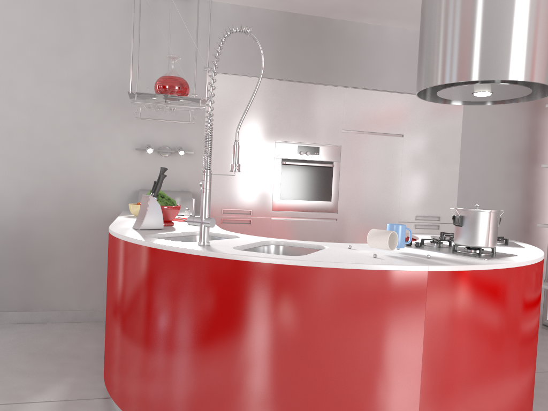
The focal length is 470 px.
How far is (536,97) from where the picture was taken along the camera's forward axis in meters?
2.46

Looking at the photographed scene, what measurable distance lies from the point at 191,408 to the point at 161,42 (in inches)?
113

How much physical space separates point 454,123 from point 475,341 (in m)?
3.05

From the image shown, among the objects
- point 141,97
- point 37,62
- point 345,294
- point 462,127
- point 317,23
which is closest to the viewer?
point 345,294

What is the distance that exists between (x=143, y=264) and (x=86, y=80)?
221 centimetres

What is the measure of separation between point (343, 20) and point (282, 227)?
73.5 inches

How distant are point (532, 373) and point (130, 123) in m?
3.12

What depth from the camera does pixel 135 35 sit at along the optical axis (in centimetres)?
370

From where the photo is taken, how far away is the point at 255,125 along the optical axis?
3972mm

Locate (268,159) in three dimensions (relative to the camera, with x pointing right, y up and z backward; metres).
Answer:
(-0.05, 0.39, -4.02)

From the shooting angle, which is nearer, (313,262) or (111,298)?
(313,262)

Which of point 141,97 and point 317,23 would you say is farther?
point 317,23

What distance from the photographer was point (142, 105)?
3.15 m

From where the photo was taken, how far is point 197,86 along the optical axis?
151 inches

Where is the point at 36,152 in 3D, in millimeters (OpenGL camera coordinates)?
(-1788, 397, -3574)

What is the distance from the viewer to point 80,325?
363cm

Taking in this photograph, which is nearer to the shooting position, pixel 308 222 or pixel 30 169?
pixel 30 169

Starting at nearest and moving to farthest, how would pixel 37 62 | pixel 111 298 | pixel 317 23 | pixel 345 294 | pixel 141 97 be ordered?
pixel 345 294 < pixel 111 298 < pixel 141 97 < pixel 37 62 < pixel 317 23

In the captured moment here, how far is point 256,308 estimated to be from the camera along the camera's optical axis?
1.74 m

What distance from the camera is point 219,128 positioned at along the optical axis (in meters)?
3.90

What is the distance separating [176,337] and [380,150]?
292cm

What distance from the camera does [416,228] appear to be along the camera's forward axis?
4.40 meters

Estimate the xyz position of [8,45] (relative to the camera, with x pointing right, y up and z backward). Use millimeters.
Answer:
(-1952, 1173, -3486)
